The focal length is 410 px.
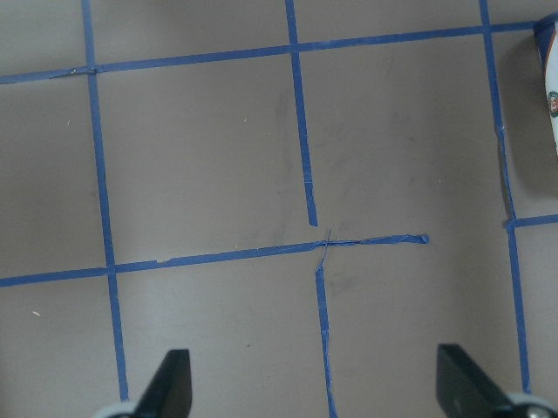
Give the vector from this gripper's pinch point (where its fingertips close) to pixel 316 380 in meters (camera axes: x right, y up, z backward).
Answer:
(0.031, -0.146, -0.323)

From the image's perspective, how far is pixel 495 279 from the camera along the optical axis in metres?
0.489

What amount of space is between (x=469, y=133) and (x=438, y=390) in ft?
1.365

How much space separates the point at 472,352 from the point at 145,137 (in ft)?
1.542

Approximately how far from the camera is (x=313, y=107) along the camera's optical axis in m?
0.484

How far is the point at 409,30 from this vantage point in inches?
19.18

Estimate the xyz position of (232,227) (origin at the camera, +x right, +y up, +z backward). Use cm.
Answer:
(-5.7, -2.0, -48.1)

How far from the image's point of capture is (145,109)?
18.87 inches

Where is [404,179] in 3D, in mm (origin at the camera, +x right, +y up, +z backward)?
(150, 37, -487)

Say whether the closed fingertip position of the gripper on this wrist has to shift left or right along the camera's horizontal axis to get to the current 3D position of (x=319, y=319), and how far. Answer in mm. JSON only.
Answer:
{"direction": "right", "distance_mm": 35}

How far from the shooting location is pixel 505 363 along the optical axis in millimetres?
488

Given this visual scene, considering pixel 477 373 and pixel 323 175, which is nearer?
pixel 477 373

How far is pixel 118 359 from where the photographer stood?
1.566ft

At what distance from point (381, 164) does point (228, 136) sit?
18.5cm

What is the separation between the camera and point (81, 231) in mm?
477

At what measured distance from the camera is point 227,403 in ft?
1.576

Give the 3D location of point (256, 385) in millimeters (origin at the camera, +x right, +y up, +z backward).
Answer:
(-28, -208, -481)

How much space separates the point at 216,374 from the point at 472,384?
1.351 ft

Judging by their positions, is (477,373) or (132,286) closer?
(477,373)

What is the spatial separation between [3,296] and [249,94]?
14.82 inches

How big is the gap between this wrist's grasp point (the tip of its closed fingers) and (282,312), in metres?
0.328

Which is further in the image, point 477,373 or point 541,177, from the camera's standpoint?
point 541,177

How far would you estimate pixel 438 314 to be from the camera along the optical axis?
487 millimetres

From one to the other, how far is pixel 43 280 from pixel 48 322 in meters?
0.050

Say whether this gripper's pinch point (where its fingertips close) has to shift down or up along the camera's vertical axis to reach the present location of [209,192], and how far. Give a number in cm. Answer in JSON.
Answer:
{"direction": "up", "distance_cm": 8.0}
